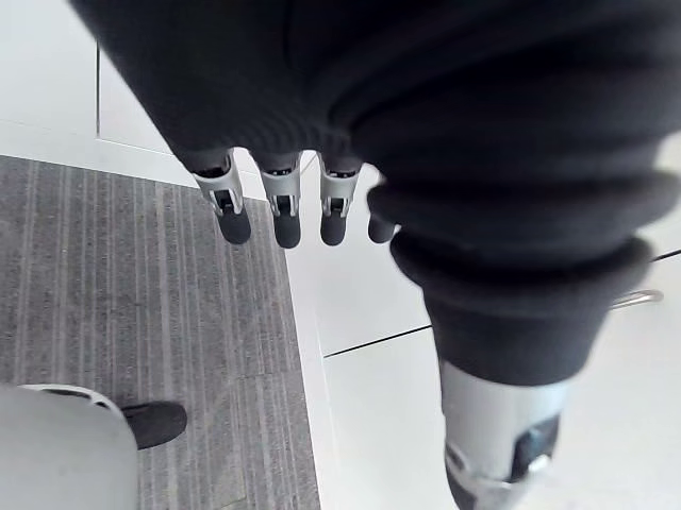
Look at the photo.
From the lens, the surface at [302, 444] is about 62 cm away.
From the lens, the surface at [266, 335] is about 64 cm away.
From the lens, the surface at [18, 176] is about 49 cm away.
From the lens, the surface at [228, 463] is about 54 cm away.
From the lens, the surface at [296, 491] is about 59 cm away.
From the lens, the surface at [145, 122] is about 56 cm away.
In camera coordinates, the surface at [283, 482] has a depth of 58 cm.
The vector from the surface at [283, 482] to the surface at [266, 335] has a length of 26 cm.
